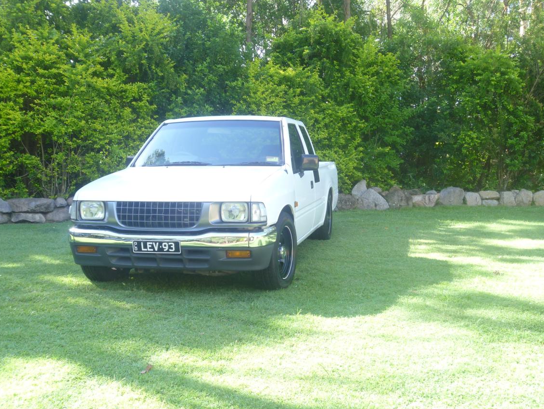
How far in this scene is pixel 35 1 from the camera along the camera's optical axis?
1052 cm

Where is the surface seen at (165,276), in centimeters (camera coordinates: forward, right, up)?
(554, -114, -76)

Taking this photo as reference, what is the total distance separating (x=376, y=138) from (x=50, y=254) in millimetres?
8265

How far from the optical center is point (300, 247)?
24.2 feet

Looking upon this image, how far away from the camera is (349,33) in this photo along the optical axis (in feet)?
41.5

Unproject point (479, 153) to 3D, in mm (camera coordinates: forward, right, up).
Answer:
(12844, 5092, 1238)

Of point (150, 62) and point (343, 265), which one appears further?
point (150, 62)

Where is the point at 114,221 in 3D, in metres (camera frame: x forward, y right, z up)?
(4.76, -1.44, -0.15)

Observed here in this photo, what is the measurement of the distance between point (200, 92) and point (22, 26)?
12.0 feet

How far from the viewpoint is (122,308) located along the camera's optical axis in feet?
14.6

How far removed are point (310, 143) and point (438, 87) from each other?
6.87 meters

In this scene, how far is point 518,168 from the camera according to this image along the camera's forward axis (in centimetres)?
1250

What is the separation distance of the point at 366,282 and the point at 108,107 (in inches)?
284

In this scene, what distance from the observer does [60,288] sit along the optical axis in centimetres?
506

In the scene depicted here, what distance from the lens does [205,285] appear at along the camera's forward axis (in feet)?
17.1

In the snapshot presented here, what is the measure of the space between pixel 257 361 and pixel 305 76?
952 centimetres

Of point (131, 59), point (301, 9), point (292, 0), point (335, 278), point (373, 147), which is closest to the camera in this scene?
point (335, 278)

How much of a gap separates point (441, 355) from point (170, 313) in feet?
7.09

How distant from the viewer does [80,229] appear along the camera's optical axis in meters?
4.87

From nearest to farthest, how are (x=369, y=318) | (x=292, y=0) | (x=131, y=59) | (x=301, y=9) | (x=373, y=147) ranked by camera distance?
(x=369, y=318) → (x=131, y=59) → (x=373, y=147) → (x=301, y=9) → (x=292, y=0)

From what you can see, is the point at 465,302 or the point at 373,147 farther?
the point at 373,147

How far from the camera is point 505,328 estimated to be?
12.7 ft
